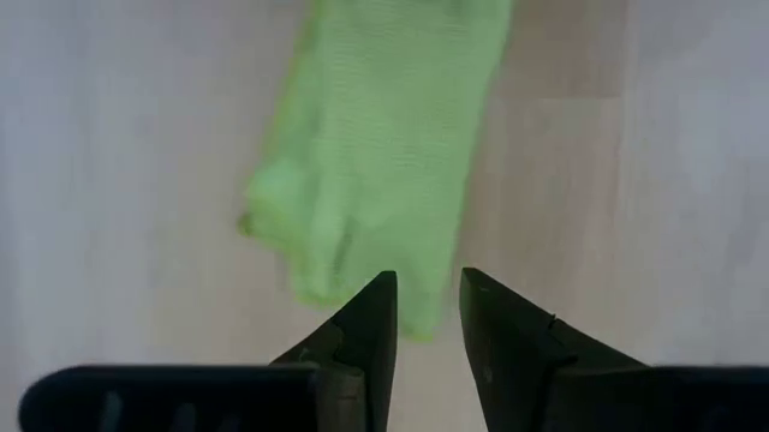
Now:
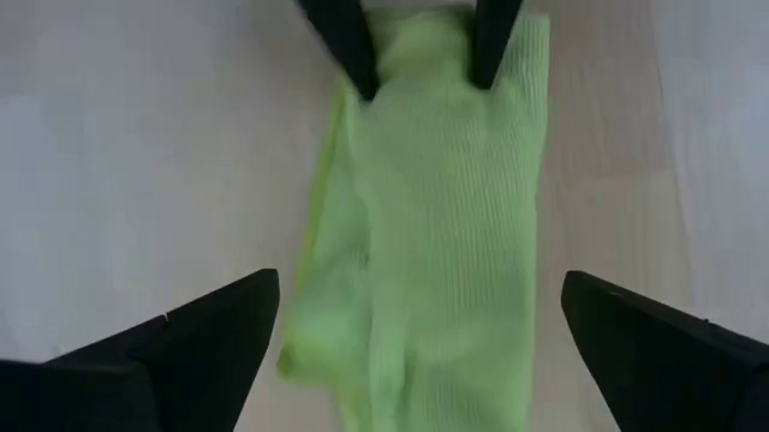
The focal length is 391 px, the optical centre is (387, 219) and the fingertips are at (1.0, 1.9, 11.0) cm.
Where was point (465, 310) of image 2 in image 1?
[401, 185]
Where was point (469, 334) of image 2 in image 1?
[402, 203]
